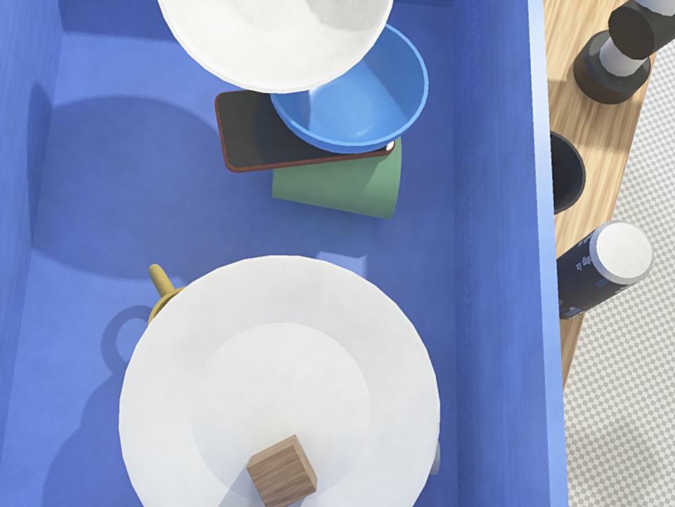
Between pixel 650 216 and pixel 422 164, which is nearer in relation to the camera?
pixel 422 164

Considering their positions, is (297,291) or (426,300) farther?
(426,300)

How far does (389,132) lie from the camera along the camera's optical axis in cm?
66.6

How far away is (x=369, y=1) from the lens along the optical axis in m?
0.628

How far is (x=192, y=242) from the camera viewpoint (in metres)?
0.745

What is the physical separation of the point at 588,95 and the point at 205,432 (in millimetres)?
505

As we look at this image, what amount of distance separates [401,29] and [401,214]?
0.648 feet

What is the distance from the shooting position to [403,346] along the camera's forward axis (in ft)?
2.033

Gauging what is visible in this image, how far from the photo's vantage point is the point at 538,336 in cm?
53.7

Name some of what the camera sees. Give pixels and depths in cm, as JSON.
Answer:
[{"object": "block", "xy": [283, 473], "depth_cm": 58.0}]

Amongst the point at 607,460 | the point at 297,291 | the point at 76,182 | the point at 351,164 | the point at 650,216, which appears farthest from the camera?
the point at 650,216

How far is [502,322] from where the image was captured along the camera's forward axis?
615 mm

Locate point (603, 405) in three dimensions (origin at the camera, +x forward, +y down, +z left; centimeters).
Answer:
(147.2, 26.9, -47.1)

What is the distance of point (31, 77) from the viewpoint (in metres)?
0.689

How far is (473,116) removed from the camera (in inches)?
28.96

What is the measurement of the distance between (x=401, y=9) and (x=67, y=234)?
395 mm

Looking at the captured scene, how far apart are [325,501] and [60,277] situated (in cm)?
30.2

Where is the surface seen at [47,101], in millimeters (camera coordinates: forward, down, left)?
(747, -136, 260)
